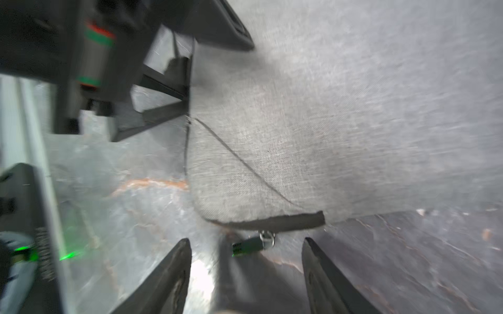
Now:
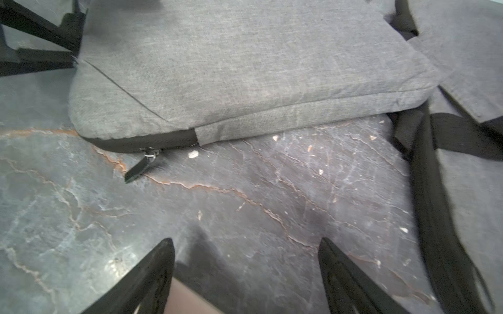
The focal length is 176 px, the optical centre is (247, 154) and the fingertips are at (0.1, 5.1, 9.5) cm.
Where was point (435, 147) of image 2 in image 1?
out of view
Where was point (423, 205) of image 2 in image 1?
out of view
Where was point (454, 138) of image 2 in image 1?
out of view
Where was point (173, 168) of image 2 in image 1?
[284, 242]
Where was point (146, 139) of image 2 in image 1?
[266, 222]
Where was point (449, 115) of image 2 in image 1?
out of view
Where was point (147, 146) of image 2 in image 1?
[265, 230]
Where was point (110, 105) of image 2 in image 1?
[229, 183]
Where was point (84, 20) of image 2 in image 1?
[190, 69]
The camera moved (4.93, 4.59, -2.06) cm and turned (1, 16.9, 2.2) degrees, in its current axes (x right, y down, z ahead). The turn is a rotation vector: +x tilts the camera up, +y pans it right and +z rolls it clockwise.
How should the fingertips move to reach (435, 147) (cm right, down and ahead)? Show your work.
Match in image 1: out of view, so can't triangulate
Depth ≈ 14.4 cm
Right of the camera = (x − centre x) × depth / focal length = (435 − 247) × 14.4 / 176 = 15.4 cm
Down from the camera = (y − centre y) × depth / focal length = (147 − 154) × 14.4 / 176 = -0.6 cm
From the fingertips = (right, down, depth) − fingertips = (15.4, -0.6, 14.4) − (0.1, 5.1, 9.5) = (15.3, -5.7, 4.9) cm
Between the fingers? no
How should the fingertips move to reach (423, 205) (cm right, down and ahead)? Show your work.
Match in image 1: out of view, so can't triangulate
Depth ≈ 13.6 cm
Right of the camera ≈ 13.6 cm
Down from the camera ≈ 3.7 cm
From the fingertips = (right, down, depth) − fingertips = (13.6, 3.7, 13.6) − (0.1, 5.1, 9.5) = (13.5, -1.4, 4.1) cm
Between the fingers? no
